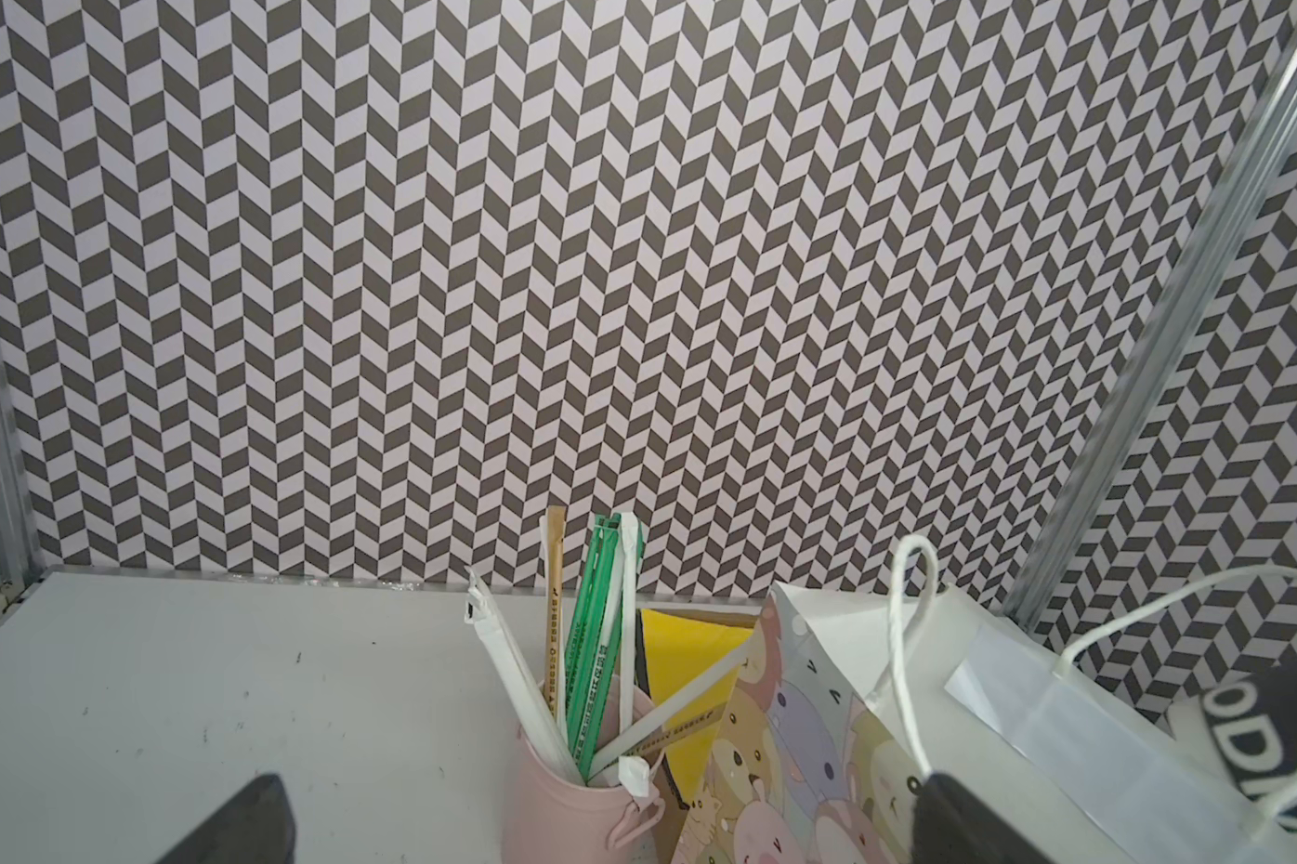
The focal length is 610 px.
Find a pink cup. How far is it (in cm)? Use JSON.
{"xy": [573, 830], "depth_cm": 37.9}
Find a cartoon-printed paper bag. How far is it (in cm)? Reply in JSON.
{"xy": [828, 772], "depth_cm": 24.7}
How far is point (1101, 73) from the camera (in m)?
0.600
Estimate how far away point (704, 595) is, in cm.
76.2
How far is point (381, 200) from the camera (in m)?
0.543
